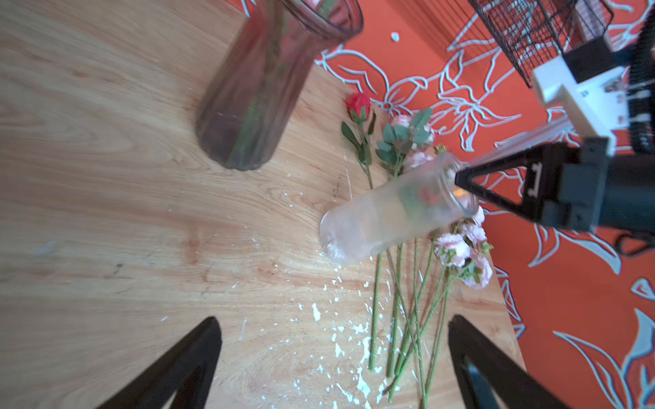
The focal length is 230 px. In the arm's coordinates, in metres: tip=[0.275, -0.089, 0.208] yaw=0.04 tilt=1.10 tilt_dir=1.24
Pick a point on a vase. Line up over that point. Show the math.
Vase: pixel (290, 30)
Where the gripper would land: (216, 334)
Error right in the picture ≈ -0.034 m, after correcting for the viewing angle (in raw pixels, the point is right of the landing spot)
Error up in the picture ≈ 0.179 m
Picture right, in the arm's axes = (cos(yaw), sin(yaw)) = (cos(0.04), sin(0.04)) = (0.999, 0.040)
Picture up, in the arm's axes = (-sin(yaw), cos(yaw)) = (-0.040, 0.999)
Move = error right × picture right + error up × picture up = -0.034 × (0.999, 0.040) + 0.179 × (-0.040, 0.999) = (-0.041, 0.177) m
Target = tip + move = (0.275, -0.089) + (-0.041, 0.177) = (0.234, 0.088) m
Length of the move = √((-0.041)² + 0.177²) = 0.182 m
Already lined up (within 0.02 m)? 0.182 ≥ 0.02, so no
